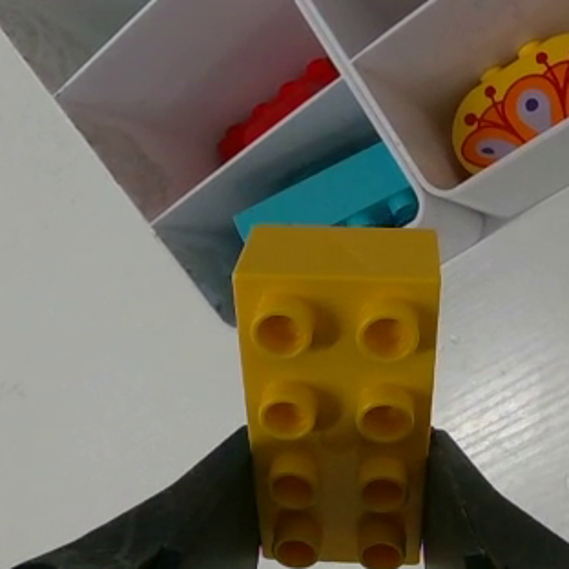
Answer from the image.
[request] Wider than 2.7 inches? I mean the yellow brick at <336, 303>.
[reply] No
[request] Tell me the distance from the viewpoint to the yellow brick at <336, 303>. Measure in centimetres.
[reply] Roughly 11.0 centimetres
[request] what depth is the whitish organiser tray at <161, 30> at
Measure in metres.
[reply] Roughly 0.243 metres
